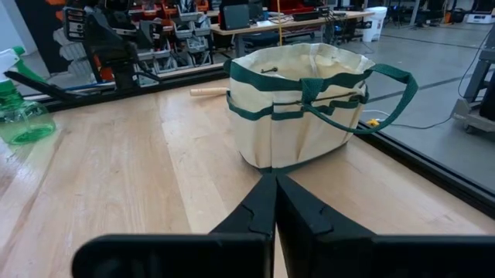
Not the length, the width: how wide is the bag? Report lengths in inches. A rough figure will do.
8 inches
How far is the green spray bottle at pixel (26, 122) from the wooden handle at pixel (210, 91)? Report lengths in inches. A rough figure will do.
15 inches
What's nearer the camera in this picture, the bag or the green spray bottle?
The bag
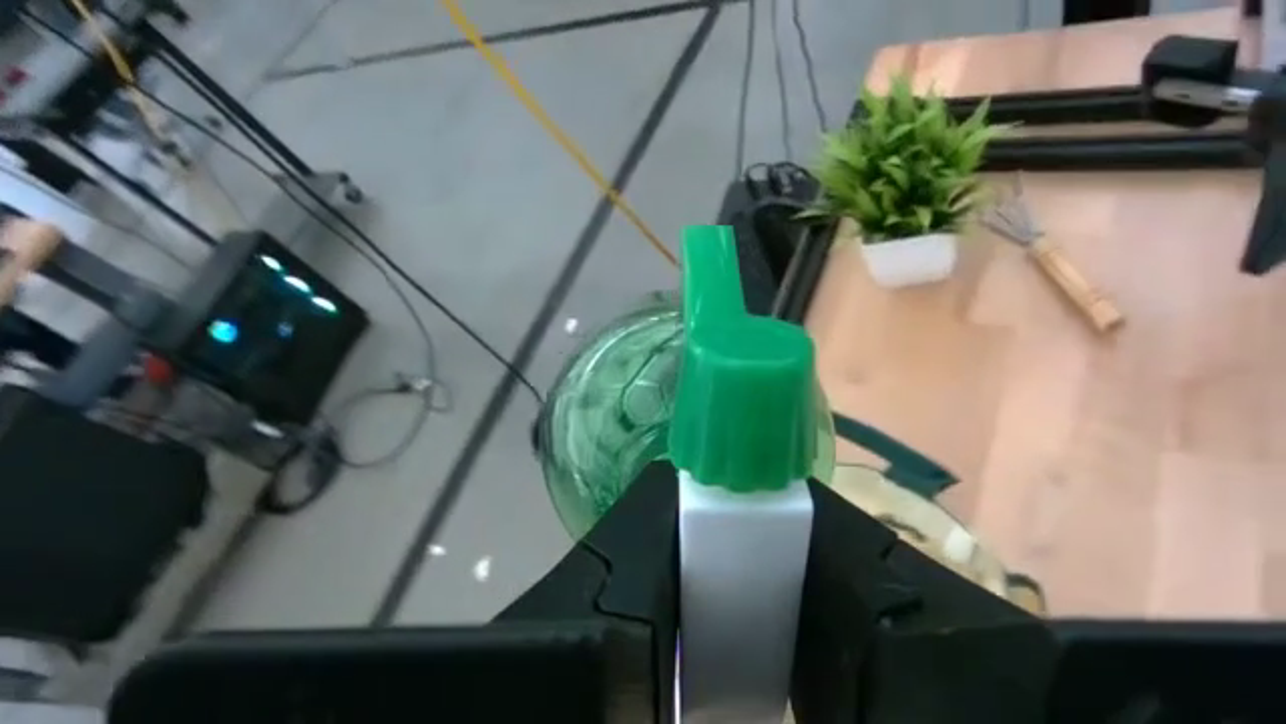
How far is the green nozzle cap at pixel (744, 425) from the wooden handle at pixel (1088, 298)? Report lengths in inches. A rough figure will do.
19 inches
What's nearer the camera in this picture, the wooden handle at pixel (1088, 298) or the green nozzle cap at pixel (744, 425)?
The green nozzle cap
